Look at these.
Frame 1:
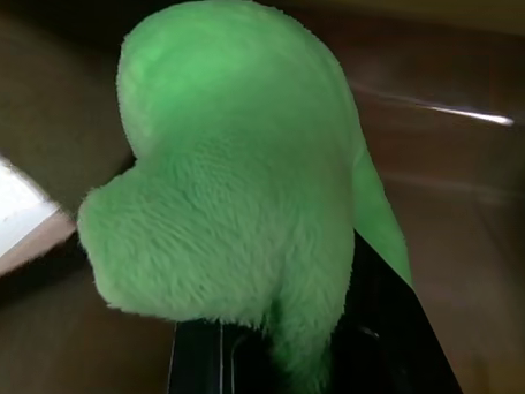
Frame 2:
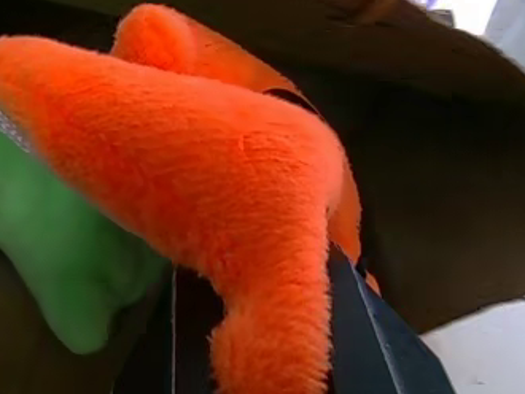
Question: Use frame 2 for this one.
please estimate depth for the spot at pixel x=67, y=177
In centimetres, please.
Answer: 8

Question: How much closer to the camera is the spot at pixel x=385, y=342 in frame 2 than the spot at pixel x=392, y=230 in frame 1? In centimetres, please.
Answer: 4

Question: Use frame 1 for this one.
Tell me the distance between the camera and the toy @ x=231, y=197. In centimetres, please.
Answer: 6

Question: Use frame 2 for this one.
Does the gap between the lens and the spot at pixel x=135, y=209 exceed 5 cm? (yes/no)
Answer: Yes

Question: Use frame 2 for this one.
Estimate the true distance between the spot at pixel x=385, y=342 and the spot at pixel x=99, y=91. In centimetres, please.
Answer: 4

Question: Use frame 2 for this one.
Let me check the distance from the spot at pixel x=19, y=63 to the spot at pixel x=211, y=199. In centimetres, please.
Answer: 3

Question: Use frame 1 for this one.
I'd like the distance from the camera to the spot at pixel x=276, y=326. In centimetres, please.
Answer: 6

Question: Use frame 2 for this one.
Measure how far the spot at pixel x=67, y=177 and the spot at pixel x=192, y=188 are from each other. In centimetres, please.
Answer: 2

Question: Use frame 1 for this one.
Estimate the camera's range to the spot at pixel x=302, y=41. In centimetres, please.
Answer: 9

